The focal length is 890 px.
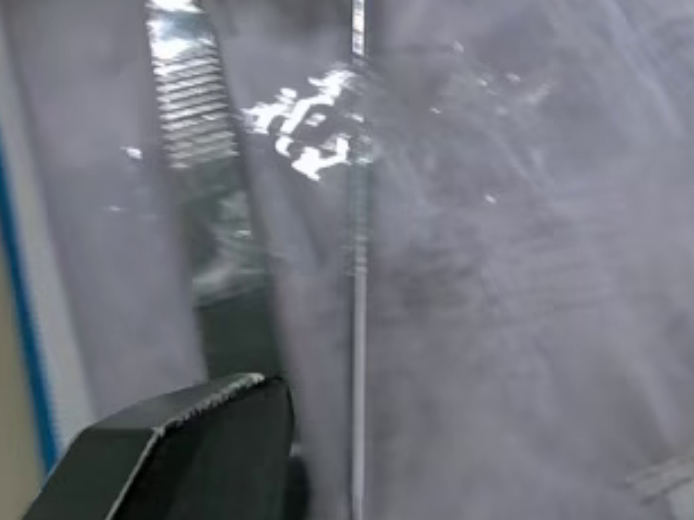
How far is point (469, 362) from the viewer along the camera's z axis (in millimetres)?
122

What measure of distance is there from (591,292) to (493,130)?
0.032 meters

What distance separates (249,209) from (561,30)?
0.060 meters

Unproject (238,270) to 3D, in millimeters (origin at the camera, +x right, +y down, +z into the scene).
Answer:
(-15, 2, 134)

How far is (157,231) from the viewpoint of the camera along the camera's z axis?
0.457 feet

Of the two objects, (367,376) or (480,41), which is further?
(480,41)

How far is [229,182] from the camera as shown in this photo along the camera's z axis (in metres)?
0.142

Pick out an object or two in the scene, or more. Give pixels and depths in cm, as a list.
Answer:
- opened blue fabric pack (620,261): 12.6 cm
- thin silver probe (360,236): 13.4 cm
- flat silver scalpel handle (200,145): 14.6 cm

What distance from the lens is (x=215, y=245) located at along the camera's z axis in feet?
0.448

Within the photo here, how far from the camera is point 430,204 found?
5.31 inches

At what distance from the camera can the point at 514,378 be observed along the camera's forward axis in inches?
4.70

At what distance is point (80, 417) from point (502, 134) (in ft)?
0.245

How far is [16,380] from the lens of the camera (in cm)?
13.4

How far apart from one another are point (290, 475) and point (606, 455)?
42 mm

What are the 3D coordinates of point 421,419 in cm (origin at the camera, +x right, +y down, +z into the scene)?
(1.0, 2.1, 11.9)

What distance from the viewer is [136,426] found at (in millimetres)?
74
